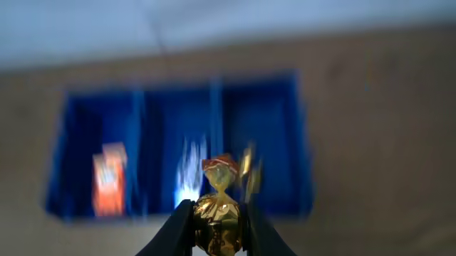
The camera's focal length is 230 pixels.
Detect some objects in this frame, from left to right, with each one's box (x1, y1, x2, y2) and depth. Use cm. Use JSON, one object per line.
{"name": "blue compartment tray", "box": [46, 73, 313, 220], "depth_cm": 31.3}
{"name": "orange packet", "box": [93, 144, 126, 216], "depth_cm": 28.7}

